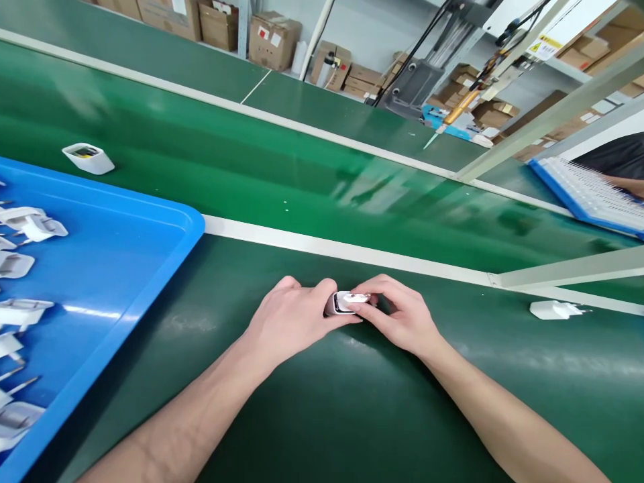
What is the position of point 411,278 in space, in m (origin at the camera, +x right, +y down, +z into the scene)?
(0.161, 0.088, 0.400)

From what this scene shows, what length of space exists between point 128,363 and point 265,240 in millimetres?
234

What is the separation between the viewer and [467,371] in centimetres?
25.6

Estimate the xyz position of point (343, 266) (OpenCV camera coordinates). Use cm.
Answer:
(3.5, 5.6, 36.3)

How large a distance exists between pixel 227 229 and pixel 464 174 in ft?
2.365

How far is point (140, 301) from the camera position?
0.217 meters

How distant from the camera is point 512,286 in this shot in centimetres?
47.7

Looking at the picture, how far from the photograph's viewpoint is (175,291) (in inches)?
10.48

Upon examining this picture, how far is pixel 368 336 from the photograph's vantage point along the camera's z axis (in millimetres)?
299

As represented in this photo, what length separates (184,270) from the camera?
0.283 meters

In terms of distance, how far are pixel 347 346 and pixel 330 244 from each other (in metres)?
0.197

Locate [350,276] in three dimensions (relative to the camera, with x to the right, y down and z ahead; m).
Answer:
(0.047, 0.078, 0.365)

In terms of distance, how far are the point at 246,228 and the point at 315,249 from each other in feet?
0.388

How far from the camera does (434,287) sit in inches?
16.07

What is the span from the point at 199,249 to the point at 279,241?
0.114 m

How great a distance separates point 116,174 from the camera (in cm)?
38.3

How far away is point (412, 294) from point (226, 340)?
228mm

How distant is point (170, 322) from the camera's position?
0.807ft
